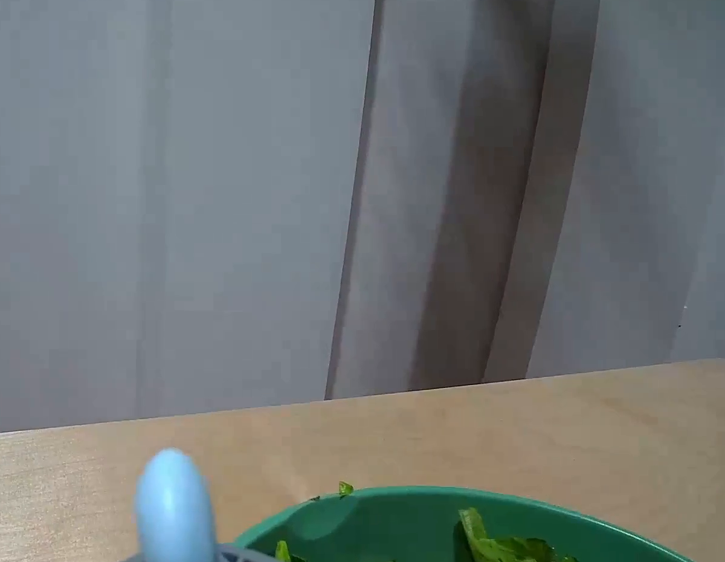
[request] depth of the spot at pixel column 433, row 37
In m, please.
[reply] 1.853 m or so.
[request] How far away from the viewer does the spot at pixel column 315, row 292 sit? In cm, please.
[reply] It's 162.1 cm away.
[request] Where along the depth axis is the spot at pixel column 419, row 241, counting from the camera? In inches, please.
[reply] The depth is 79.1 in.
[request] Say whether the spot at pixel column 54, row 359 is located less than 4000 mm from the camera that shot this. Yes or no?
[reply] Yes
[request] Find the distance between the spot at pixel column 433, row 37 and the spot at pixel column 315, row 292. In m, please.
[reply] roughly 0.841 m
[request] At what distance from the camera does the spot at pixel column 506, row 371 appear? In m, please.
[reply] About 2.225 m from the camera.
